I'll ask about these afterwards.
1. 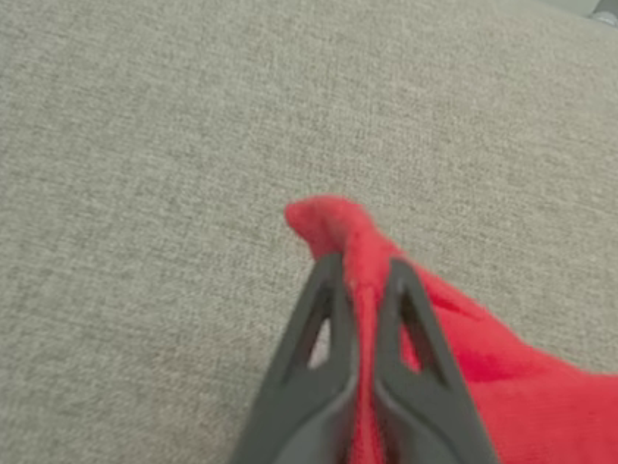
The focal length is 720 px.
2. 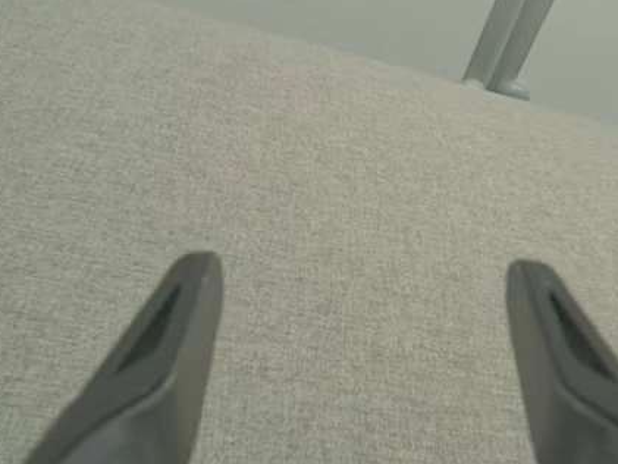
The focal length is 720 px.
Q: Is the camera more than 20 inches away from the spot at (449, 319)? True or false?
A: False.
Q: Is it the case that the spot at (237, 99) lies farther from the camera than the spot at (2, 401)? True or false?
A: True.
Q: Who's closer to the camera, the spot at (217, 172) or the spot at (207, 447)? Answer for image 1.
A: The spot at (207, 447).
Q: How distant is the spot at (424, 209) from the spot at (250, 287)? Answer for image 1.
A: Around 2.1 inches.
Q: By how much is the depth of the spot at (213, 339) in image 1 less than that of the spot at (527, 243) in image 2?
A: 5.8 inches.
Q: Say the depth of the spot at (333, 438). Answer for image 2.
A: Around 7.8 inches.
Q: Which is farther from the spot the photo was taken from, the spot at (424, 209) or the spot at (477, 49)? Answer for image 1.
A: The spot at (477, 49).
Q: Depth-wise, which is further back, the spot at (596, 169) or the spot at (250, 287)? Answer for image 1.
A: The spot at (596, 169).
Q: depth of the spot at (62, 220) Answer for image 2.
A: Around 9.3 inches.
